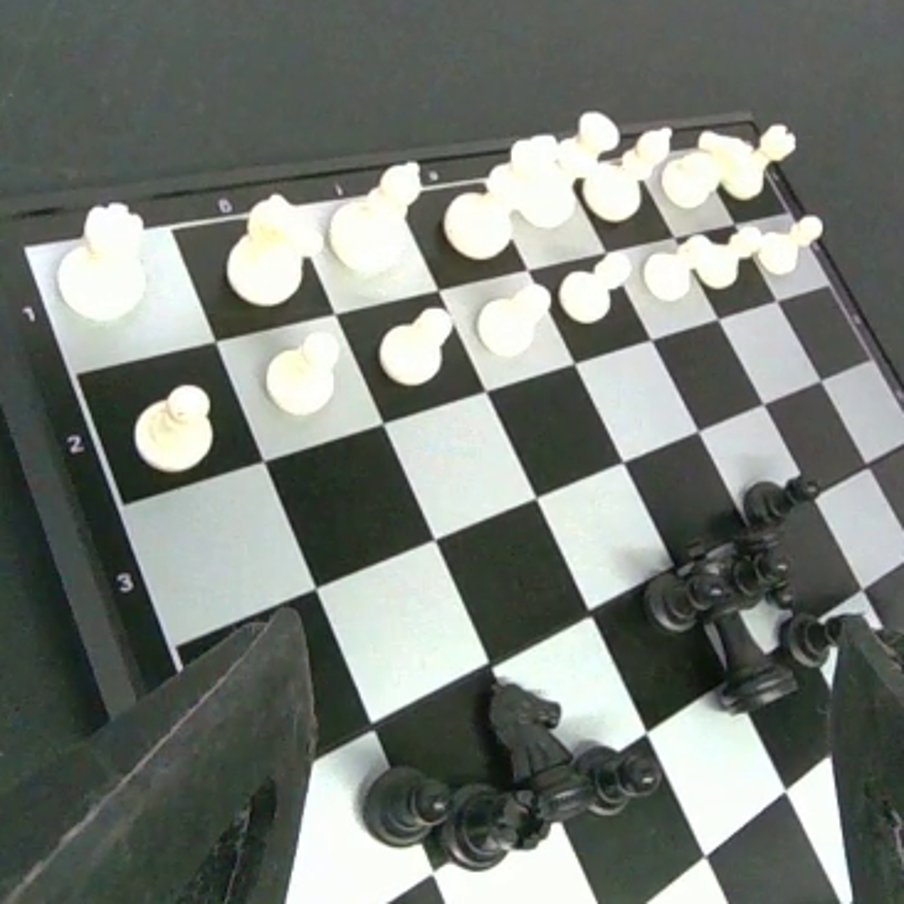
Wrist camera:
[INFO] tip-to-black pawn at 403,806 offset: left: 0.034 m / down: 0.094 m / forward: 0.060 m
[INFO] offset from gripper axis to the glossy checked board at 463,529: left: 0.029 m / down: 0.074 m
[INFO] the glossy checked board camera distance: 0.239 m
